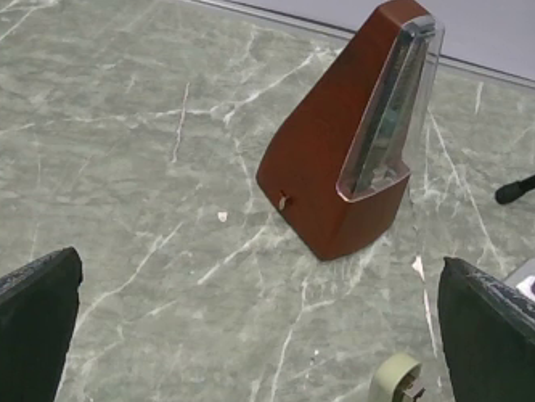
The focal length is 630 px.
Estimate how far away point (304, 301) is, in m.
0.496
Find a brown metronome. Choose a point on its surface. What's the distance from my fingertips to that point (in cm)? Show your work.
Where the fingertips would meet: pixel (257, 268), depth ~ 14.9 cm
Brown metronome: pixel (333, 172), depth ~ 48.0 cm
Forward = object depth - fingertip depth = 48.0 - 14.9 = 33.1 cm
Right of the fingertips ~ 4.5 cm
Down from the fingertips ~ -3.4 cm
Total distance = sqrt(forward**2 + right**2 + down**2) = sqrt(33.1**2 + 4.5**2 + (-3.4)**2) = 33.6 cm
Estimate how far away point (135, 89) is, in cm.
58.4
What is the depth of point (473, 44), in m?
0.766
